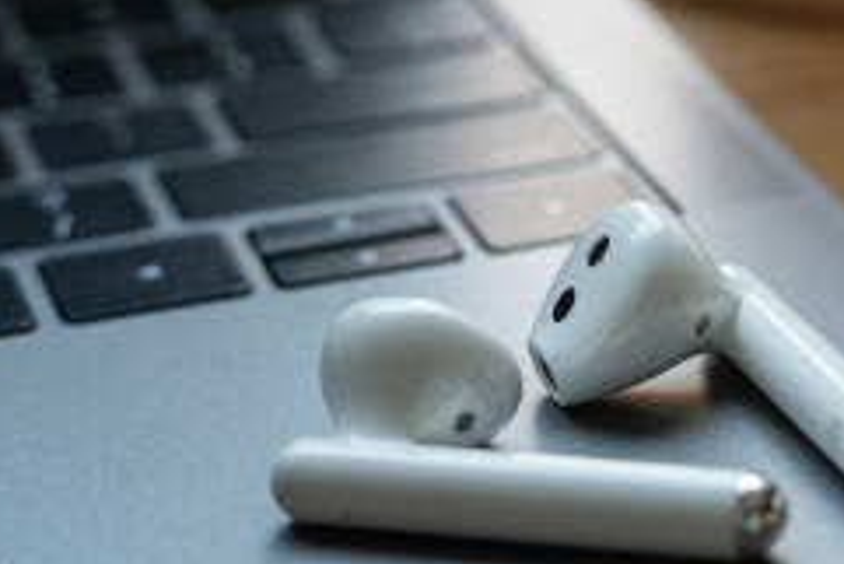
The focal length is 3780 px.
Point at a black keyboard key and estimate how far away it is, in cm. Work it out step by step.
Pixel: (379, 162)
Endpoints: (169, 194), (583, 134)
Apparent span = √((583 − 169)² + (194 − 134)²) = 418 px
Actual span ≈ 4.0 cm
Distance = focal length × actual span / apparent span = 3780 × 4.0 / 418 = 36.2 cm
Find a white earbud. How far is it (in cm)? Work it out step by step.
Pixel: (488, 492)
Endpoints: (327, 404), (772, 541)
Apparent span = √((772 − 327)² + (541 − 404)²) = 466 px
Actual span ≈ 3.6 cm
Distance = focal length × actual span / apparent span = 3780 × 3.6 / 466 = 29.2 cm
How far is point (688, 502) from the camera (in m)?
0.284
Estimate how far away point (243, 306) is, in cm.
33.5
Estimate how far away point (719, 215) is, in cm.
35.1
